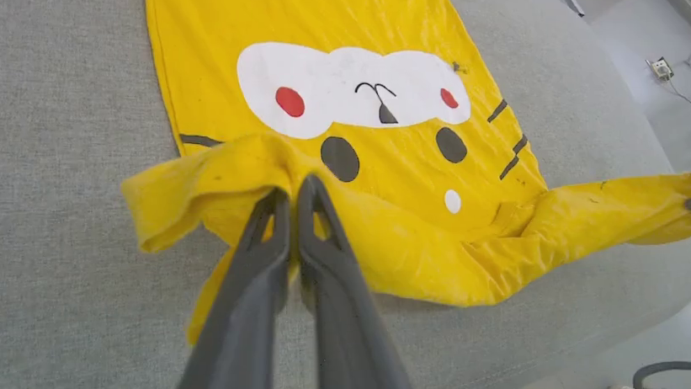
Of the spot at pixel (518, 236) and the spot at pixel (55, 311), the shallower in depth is the spot at pixel (55, 311).
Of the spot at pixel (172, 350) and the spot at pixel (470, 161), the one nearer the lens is the spot at pixel (172, 350).
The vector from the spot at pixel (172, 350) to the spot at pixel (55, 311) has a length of 6.0 cm.
